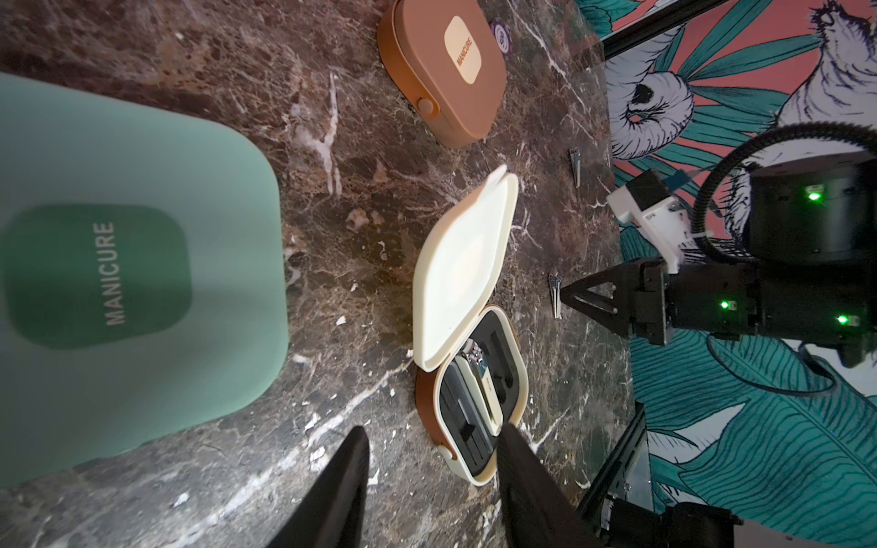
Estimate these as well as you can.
How far is the closed mint green case seen at x=141, y=237 displaced sideways from the gripper fingers?
4 inches to the left
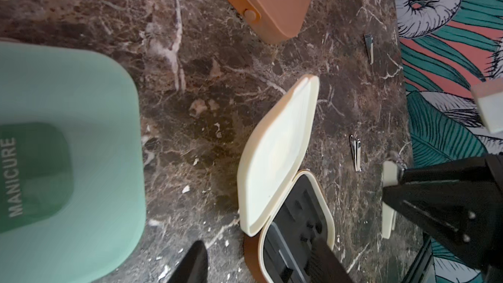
How far is the mint green case seen at x=22, y=164 displaced sideways from the gripper fingers?
4 inches to the left
